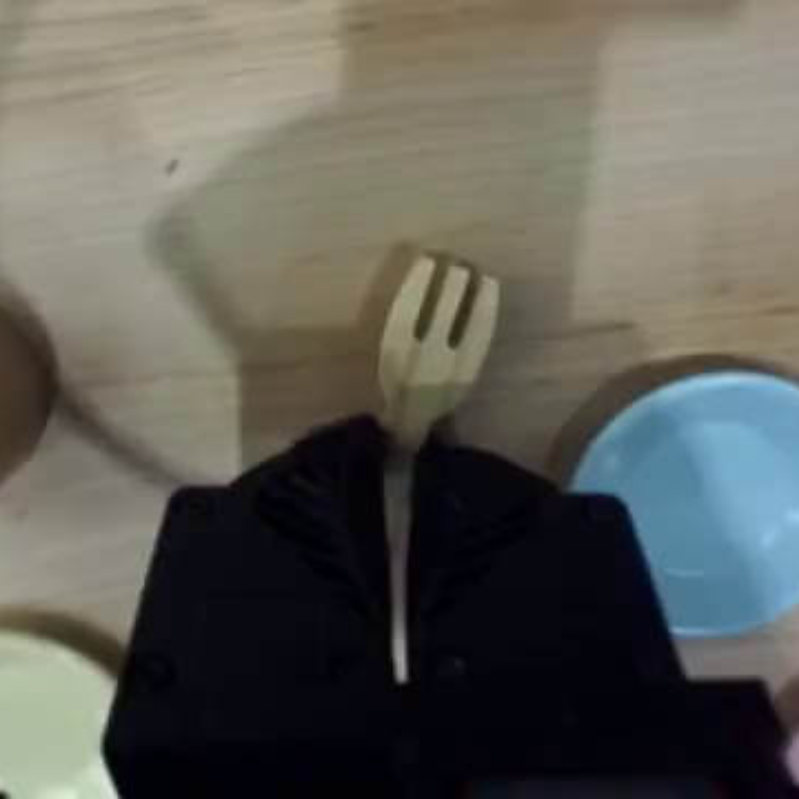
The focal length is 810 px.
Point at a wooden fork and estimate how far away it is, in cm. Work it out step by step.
Location: (440, 325)
Edges: (393, 433), (467, 265)
Size in the image = sqrt((467 - 393)^2 + (433 - 265)^2) = 184 px
Real size: about 4.7 cm
Distance = focal length * real size / size in the image = 810 * 4.7 / 184 = 20.7 cm
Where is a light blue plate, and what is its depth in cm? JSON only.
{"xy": [726, 456], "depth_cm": 21.5}
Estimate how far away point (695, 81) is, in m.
0.187
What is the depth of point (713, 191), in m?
0.196
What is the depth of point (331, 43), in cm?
18.2
